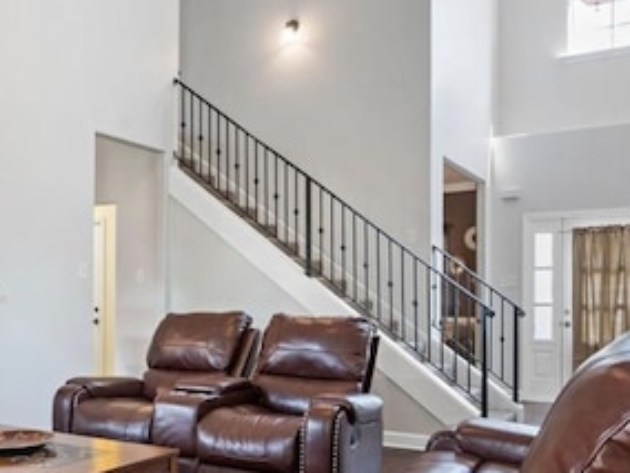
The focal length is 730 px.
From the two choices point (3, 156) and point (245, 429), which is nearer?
point (245, 429)

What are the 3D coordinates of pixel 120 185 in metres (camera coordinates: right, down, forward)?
(-1.86, -0.48, 6.84)

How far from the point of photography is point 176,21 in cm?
659

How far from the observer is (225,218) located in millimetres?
6255

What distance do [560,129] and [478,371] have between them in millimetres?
3324

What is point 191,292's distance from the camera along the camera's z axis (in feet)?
21.0

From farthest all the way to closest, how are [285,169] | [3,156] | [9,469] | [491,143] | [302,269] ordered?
[491,143]
[285,169]
[302,269]
[3,156]
[9,469]

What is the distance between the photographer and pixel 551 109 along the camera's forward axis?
8.81 metres

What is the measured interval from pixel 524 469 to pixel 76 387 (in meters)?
3.32

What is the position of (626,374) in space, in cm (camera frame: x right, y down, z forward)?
(40, 18, 98)

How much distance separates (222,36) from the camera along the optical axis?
777 cm

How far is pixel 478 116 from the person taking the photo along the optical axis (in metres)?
8.27

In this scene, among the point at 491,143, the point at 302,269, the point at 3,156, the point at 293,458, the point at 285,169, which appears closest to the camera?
the point at 293,458

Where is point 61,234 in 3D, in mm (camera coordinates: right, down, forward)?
(-1801, -14, 5023)

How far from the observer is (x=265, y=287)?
20.1 ft

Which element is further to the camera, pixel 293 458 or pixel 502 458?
pixel 293 458

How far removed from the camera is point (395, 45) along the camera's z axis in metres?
6.88

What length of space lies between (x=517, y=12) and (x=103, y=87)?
5.51m

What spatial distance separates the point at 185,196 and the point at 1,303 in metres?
2.16

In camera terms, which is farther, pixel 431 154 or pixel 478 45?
pixel 478 45

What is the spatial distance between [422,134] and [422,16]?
104 cm

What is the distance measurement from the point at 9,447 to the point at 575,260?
713 cm

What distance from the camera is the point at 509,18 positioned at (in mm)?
9116
